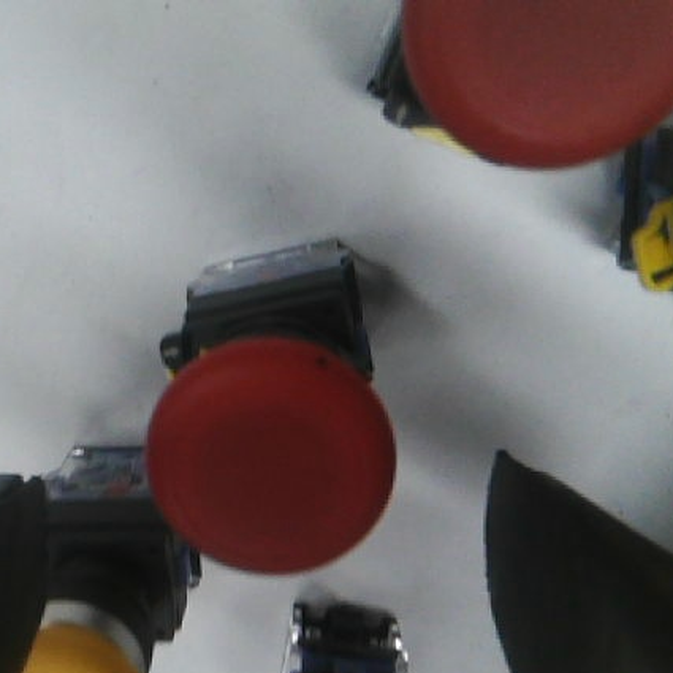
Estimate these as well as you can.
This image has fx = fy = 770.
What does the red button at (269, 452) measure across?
1.5in
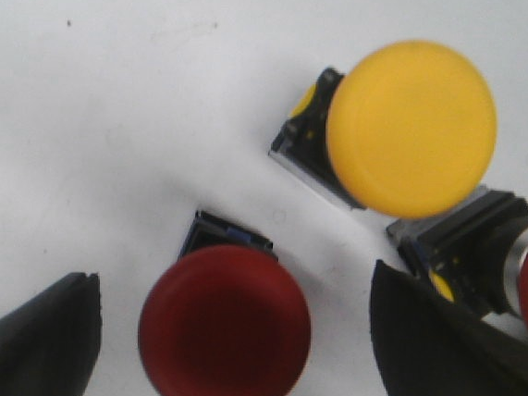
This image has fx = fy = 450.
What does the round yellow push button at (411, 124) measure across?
1.5in
